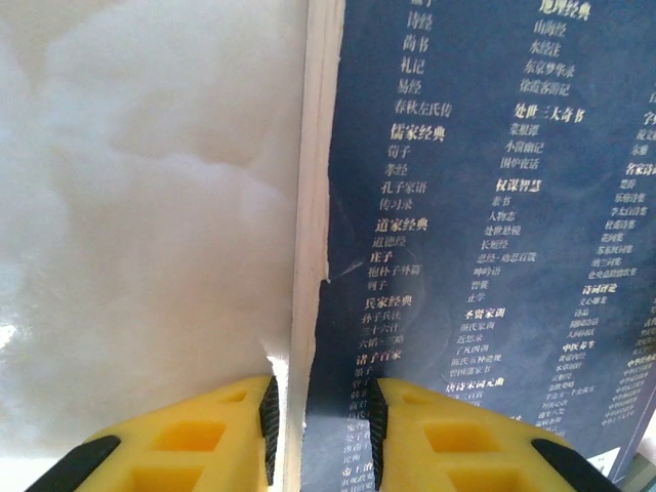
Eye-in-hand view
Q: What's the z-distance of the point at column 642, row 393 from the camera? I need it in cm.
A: 13.1 centimeters.
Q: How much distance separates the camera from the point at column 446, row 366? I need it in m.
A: About 0.098 meters.
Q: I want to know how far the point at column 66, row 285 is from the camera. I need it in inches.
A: About 2.8 inches from the camera.
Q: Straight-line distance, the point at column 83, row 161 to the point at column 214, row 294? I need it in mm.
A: About 33 millimeters.
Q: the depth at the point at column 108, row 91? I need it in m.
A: Estimated at 0.063 meters.
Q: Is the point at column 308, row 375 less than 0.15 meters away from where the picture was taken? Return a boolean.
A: true
